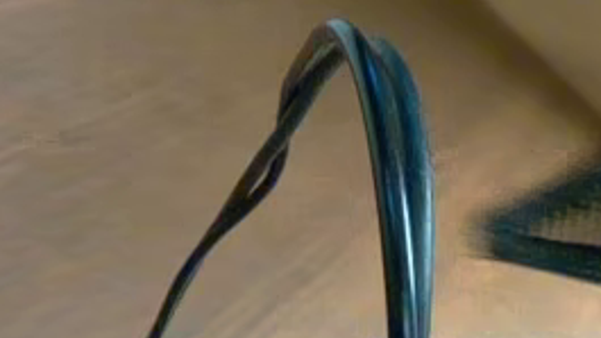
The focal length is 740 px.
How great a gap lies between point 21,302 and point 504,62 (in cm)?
63.1

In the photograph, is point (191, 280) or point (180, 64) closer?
point (191, 280)

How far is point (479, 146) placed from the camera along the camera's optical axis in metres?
0.711

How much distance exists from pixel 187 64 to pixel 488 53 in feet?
1.383

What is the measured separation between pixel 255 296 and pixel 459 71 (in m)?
0.419

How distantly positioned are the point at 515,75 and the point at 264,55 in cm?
37.2

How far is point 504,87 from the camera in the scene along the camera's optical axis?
82.0 centimetres

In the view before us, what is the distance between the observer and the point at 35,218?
42.5 cm

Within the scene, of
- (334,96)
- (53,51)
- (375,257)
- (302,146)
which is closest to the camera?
(53,51)

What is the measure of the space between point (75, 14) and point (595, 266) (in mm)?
407

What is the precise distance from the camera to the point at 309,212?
53.3 centimetres

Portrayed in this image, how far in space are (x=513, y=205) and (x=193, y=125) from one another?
0.311 m

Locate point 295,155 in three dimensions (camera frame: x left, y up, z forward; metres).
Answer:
(0.002, 0.011, 0.564)

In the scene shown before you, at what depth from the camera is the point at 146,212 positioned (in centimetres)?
46.4

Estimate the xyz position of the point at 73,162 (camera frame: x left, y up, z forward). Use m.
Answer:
(0.131, 0.005, 0.461)

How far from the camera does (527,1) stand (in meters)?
0.927

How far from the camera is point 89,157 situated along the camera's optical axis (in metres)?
0.469

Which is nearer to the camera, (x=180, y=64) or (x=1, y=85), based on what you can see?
(x=1, y=85)

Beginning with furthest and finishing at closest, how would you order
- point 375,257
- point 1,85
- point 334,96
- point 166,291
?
point 334,96 → point 375,257 → point 1,85 → point 166,291

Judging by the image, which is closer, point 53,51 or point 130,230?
point 130,230

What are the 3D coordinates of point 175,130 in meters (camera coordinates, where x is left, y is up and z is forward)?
(0.082, 0.027, 0.517)

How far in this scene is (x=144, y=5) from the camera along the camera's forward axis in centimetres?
58.1

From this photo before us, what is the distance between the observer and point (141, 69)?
0.538 metres
